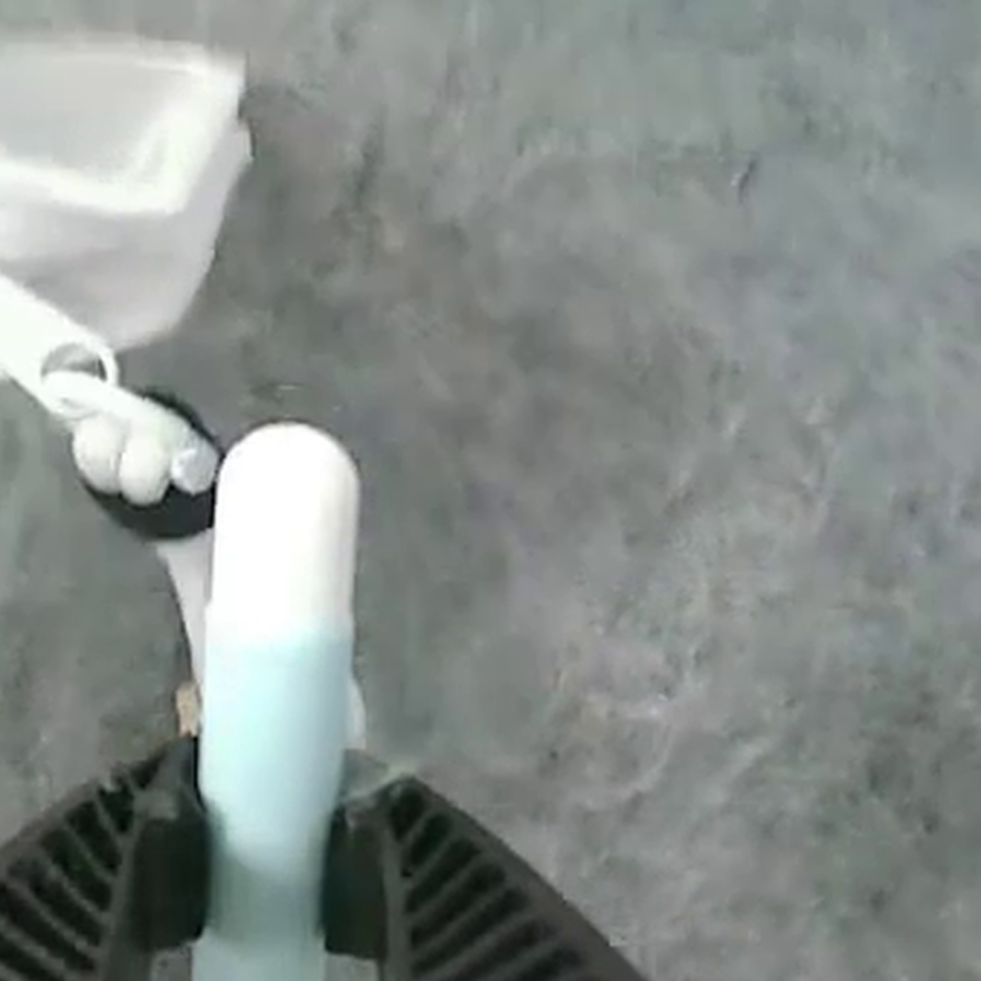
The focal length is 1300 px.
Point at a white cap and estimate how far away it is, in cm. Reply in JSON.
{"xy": [288, 474], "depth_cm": 12.3}
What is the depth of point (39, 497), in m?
0.323
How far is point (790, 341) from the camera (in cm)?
31.9
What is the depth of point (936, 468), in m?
0.307
